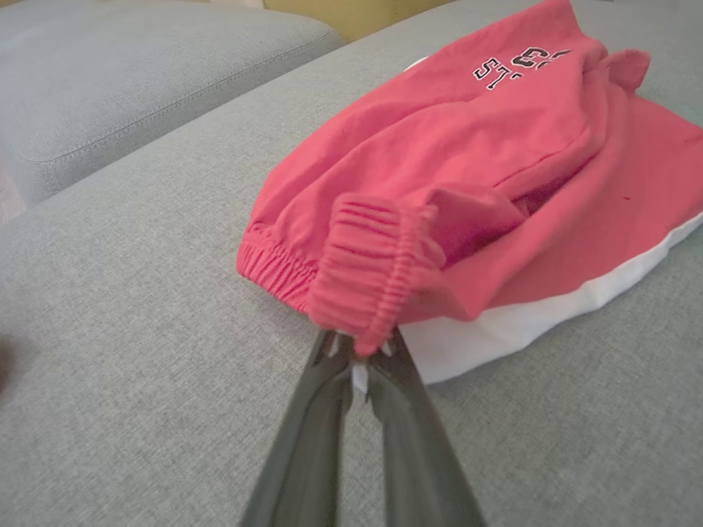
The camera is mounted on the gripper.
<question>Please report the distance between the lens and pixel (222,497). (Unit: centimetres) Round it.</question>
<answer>Approx. 11 cm.</answer>
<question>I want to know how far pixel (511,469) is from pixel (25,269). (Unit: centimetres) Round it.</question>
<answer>Approx. 27 cm.</answer>
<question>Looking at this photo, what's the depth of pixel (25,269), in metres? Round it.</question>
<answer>Approx. 0.21 m.</answer>
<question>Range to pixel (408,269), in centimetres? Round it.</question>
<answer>Approx. 8 cm.</answer>
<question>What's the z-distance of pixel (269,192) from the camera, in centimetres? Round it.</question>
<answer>Approx. 16 cm.</answer>
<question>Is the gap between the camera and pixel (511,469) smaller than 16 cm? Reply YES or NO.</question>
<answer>YES.</answer>
